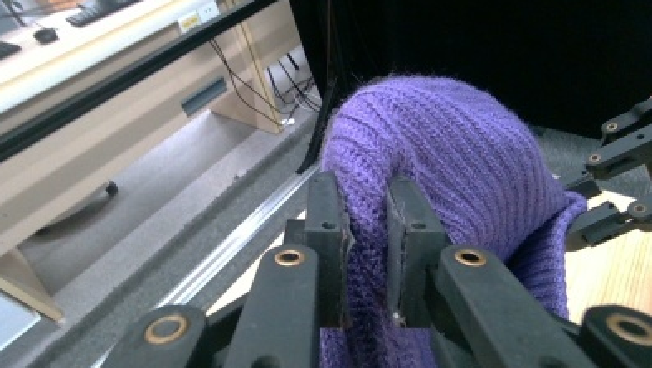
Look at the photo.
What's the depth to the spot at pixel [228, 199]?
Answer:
approx. 1.495 metres
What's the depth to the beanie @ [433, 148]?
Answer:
approx. 0.120 metres
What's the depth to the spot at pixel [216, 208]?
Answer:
approx. 1.472 metres
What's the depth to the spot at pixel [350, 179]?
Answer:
approx. 0.100 metres
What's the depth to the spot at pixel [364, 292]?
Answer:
approx. 0.092 metres
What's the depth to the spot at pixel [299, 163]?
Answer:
approx. 1.568 metres
